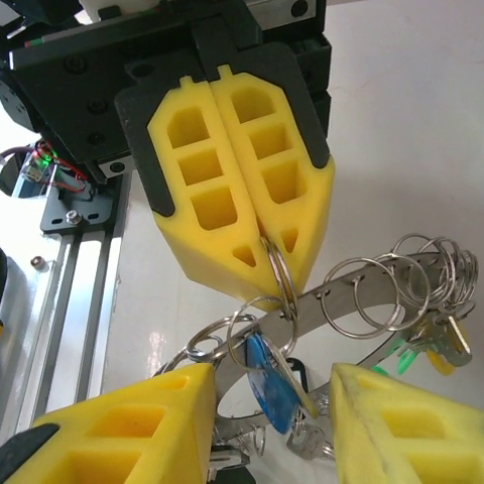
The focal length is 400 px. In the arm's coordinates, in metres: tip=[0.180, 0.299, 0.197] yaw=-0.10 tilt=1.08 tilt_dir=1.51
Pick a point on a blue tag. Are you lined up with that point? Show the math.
Blue tag: at (276, 397)
Going straight down, the gripper lands at: (276, 398)
Offset right in the picture ≈ 0.000 m
Offset up in the picture ≈ 0.001 m
Picture right, in the arm's axes = (cos(yaw), sin(yaw)) = (cos(-0.10), sin(-0.10)) = (0.995, -0.100)
Picture up, in the arm's axes = (-sin(yaw), cos(yaw)) = (0.100, 0.995)
Move = offset right × picture right + offset up × picture up = 0.000 × (0.995, -0.100) + 0.001 × (0.100, 0.995) = (0.000, 0.001) m
New position = tip + move = (0.180, 0.299) + (0.000, 0.001) = (0.180, 0.300) m
Distance to move = √(0.000² + 0.001²) = 0.001 m
Lined up (within 0.02 m)? 0.001 < 0.02, so yes
